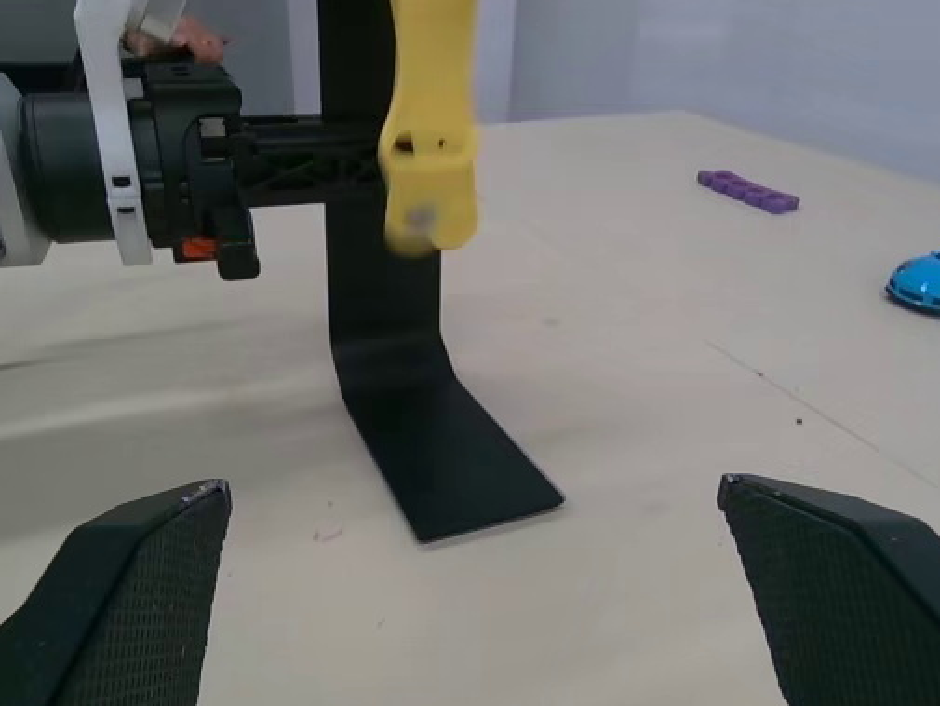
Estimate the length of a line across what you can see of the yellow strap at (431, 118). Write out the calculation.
Real size ≈ 2.4 cm
Opposite edges: (388, 118), (473, 118)
Size in pixels = 473 - 388 = 85 px
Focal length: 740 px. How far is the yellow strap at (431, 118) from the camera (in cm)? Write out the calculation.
Depth = focal length × real size / size in pixels = 740 × 2.4 / 85 = 20.9 cm
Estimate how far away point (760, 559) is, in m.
0.094
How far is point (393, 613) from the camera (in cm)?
21.0
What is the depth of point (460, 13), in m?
0.190
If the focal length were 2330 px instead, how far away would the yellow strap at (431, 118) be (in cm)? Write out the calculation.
Depth = focal length × real size / size in pixels = 2330 × 2.4 / 85 = 65.8 cm
